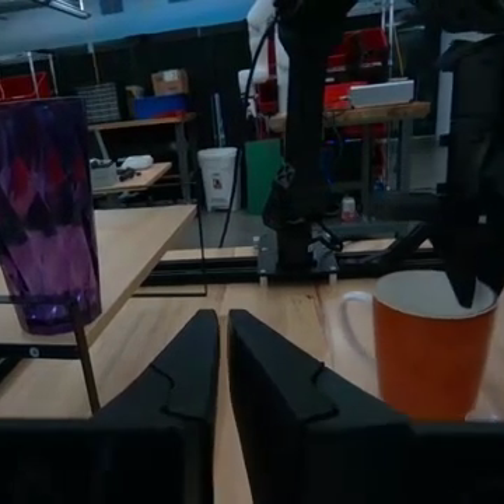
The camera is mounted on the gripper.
**Question:** If the orange mug drifted to the left in the image and the purple tumbler didn't move, would the two get closer horizontally?
**Answer:** yes

**Question:** From the camera's view, which side of the orange mug faces away from the purple tumbler, left or right, so a sideways reach there won't hit the purple tumbler?
**Answer:** right

**Question:** Viewed upside down, would the purple tumbler look higher in the photo than the orange mug?
**Answer:** no

